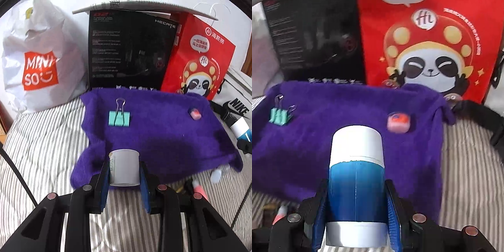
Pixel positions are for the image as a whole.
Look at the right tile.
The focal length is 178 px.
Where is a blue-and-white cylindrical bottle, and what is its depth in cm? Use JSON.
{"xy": [356, 171], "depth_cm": 9.7}
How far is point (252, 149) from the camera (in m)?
0.281
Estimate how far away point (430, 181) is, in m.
0.180
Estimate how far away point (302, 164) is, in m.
0.247
